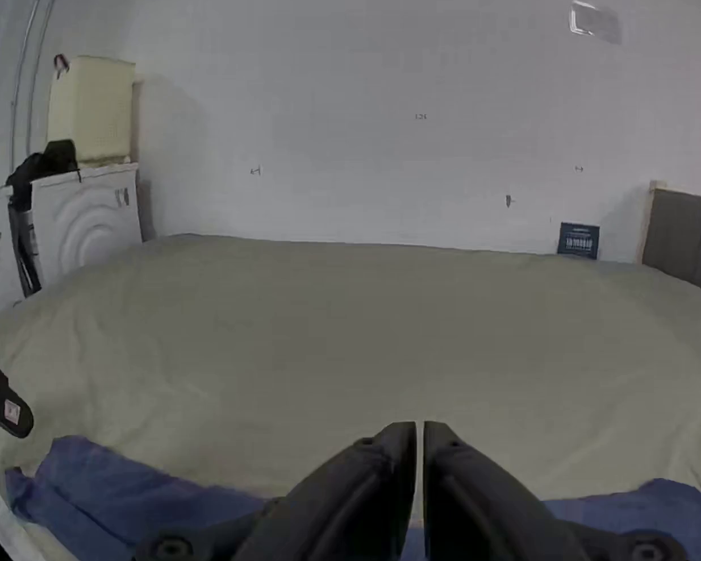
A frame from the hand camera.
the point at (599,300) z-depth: 0.575 m.
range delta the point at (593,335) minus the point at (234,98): -0.696 m.
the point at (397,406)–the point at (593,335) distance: 0.388 m.
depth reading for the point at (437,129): 1.019 m.
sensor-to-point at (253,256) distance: 0.991 m.
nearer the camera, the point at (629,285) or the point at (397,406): The point at (397,406).
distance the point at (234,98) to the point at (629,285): 1.531 m.
